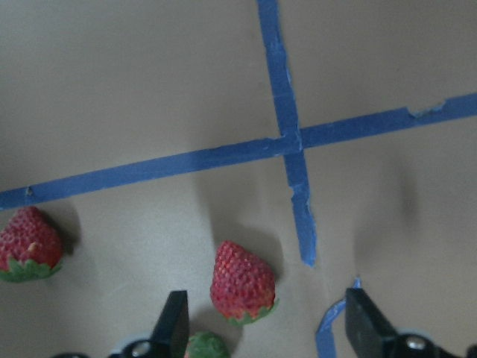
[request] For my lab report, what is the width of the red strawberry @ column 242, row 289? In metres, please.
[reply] 0.029
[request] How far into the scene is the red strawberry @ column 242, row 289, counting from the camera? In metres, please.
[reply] 0.154
